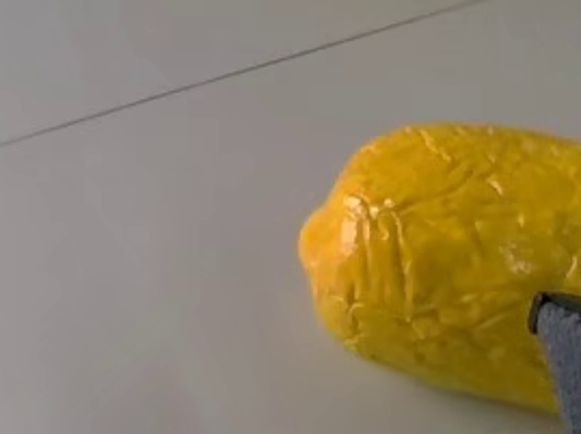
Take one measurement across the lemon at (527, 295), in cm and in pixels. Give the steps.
Actual size ≈ 4.9 cm
Opposite edges: (504, 402), (563, 138)
Size in the image = √((563 - 504)² + (402 - 138)²) = 271 px
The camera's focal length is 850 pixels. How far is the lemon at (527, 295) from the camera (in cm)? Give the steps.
Depth = focal length × actual size / size in the image = 850 × 4.9 / 271 = 15.4 cm
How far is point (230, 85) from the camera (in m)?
0.27
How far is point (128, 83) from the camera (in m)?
0.28
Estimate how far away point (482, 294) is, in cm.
14.4
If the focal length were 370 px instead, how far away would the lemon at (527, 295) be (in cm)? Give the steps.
Depth = focal length × actual size / size in the image = 370 × 4.9 / 271 = 6.7 cm
